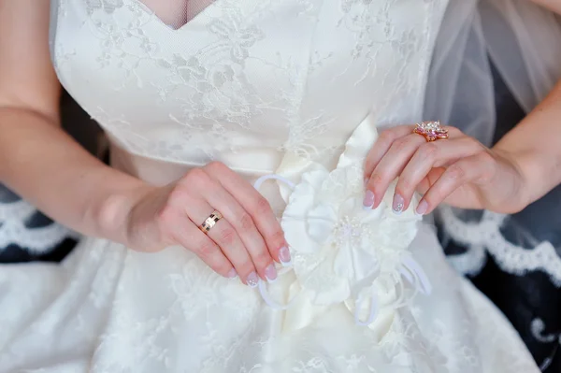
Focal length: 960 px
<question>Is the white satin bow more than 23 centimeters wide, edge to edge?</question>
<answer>no</answer>
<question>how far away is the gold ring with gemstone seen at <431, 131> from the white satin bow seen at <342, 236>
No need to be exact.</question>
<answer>10 centimeters</answer>
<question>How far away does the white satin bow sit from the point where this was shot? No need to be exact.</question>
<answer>72 centimeters</answer>
